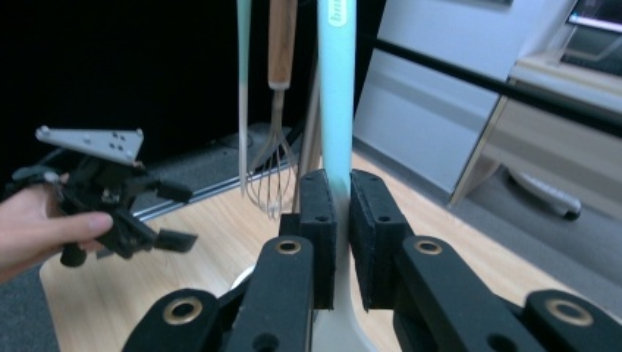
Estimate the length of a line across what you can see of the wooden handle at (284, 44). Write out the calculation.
Physical size ~ 1.8 cm
Endpoints: (269, 43), (294, 45)
Apparent size = sqrt((294 - 269)**2 + (45 - 43)**2) = 25 px
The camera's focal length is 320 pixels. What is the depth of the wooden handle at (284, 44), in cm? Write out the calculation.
Depth = focal length * physical size / apparent size = 320 * 1.8 / 25 = 23.0 cm
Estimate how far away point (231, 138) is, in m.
1.910
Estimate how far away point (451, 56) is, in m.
1.376
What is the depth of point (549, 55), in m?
1.358
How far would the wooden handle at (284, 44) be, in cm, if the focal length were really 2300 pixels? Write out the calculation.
Depth = focal length * physical size / apparent size = 2300 * 1.8 / 25 = 165.6 cm
